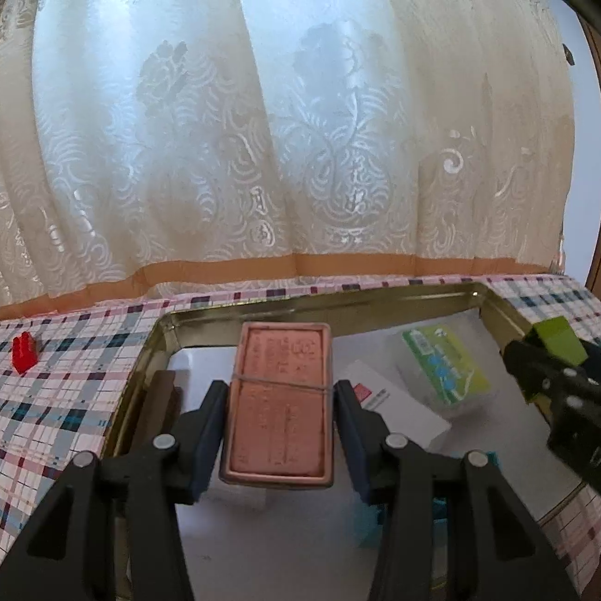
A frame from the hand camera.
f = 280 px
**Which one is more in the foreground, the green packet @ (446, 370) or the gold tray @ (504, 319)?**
the green packet

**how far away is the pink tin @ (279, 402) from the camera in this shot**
10.8 cm

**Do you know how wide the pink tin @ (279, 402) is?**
4.1 cm

